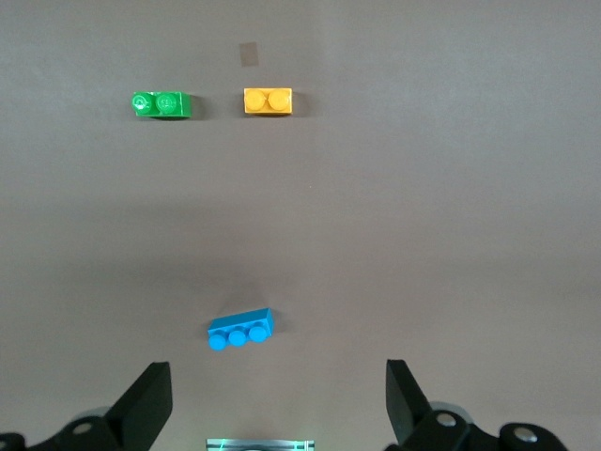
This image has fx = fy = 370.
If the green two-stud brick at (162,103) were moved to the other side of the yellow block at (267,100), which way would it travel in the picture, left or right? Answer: right
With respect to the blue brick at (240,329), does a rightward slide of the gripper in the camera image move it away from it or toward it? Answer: away from it
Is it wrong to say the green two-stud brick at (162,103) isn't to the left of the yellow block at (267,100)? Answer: yes
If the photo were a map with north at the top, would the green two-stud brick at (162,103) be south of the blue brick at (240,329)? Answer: no
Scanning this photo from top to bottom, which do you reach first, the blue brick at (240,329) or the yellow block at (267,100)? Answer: the yellow block
